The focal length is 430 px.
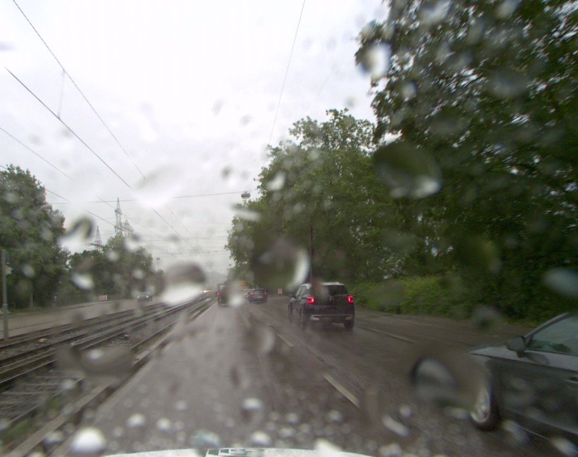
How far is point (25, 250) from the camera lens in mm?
44922

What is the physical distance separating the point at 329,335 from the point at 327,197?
68.3ft

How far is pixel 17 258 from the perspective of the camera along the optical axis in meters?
39.2

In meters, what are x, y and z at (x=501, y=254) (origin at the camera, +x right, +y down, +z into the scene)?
(6.73, 0.96, 15.30)

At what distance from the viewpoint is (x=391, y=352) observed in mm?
9810

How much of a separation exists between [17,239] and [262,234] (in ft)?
86.7

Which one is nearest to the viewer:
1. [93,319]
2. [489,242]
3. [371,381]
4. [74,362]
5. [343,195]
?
[371,381]

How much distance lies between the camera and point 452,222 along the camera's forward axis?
19.5m

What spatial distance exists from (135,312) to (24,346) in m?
21.0

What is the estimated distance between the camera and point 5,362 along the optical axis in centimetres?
987

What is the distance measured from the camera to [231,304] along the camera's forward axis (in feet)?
115

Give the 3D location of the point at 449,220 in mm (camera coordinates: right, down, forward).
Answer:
(6398, -211, 19263)

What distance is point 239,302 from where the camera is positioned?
34.8 m

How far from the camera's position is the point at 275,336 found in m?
13.1

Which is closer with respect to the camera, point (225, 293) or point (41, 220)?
point (225, 293)

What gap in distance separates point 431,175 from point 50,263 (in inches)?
1644

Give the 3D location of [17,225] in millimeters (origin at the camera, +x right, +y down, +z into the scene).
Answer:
(-27954, -418, 40876)

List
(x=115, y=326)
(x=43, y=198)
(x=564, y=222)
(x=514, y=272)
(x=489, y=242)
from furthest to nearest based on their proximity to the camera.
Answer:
(x=43, y=198) → (x=115, y=326) → (x=489, y=242) → (x=514, y=272) → (x=564, y=222)

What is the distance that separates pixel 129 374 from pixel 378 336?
323 inches

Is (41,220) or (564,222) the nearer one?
(564,222)

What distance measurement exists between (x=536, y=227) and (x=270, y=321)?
10374mm

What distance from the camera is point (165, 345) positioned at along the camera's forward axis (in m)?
10.9

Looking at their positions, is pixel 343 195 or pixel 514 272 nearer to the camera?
pixel 514 272
